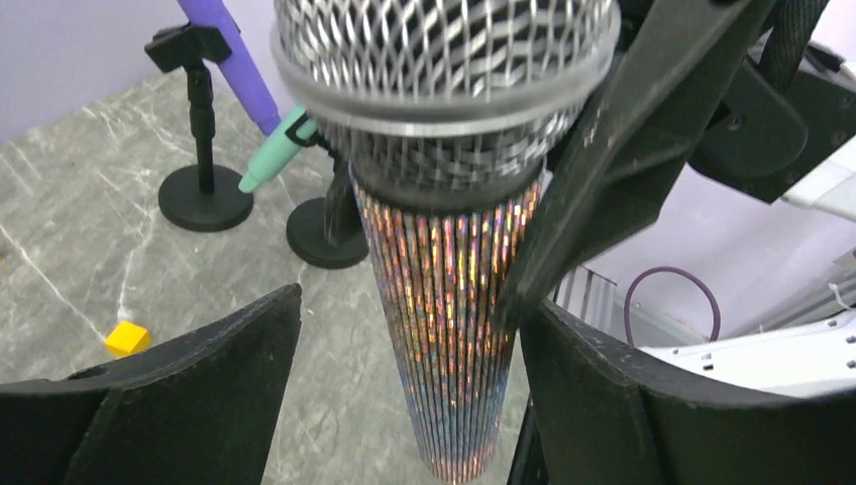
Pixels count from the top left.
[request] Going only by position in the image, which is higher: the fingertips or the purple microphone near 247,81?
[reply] the purple microphone near 247,81
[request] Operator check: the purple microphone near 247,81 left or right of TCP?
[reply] left
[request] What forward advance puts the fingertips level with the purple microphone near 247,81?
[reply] 31.1 cm
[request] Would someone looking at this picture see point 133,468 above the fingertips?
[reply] no
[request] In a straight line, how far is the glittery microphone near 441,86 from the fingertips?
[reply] 10.0 cm
